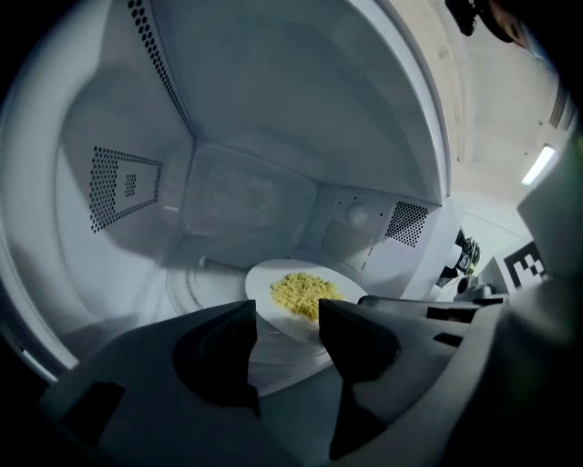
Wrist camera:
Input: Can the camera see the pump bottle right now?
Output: Nope.
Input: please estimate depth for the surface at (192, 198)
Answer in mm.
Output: It's about 219 millimetres away.
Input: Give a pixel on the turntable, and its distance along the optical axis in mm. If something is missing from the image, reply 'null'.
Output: (195, 283), 124 millimetres
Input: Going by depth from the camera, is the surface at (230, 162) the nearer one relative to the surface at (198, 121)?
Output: Nope.
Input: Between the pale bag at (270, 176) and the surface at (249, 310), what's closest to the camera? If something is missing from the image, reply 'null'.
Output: null
